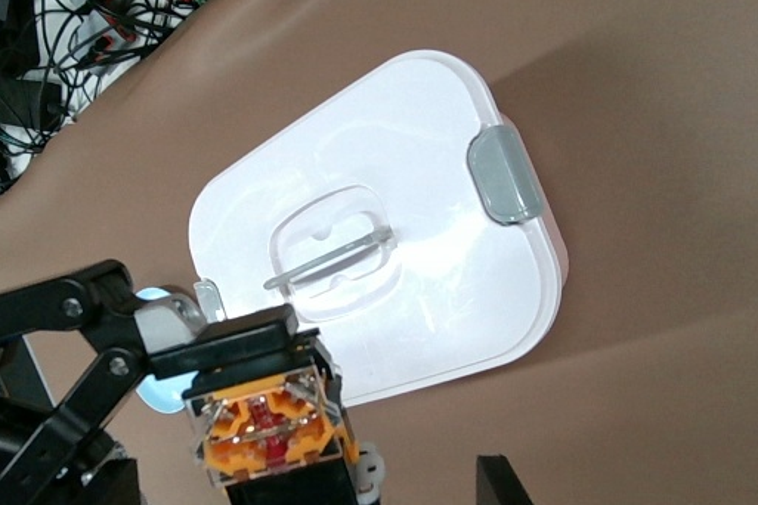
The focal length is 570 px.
Fingertips: closer than 2 in to the switch at pixel [272, 421]? Reply YES or NO.
Answer:
YES.
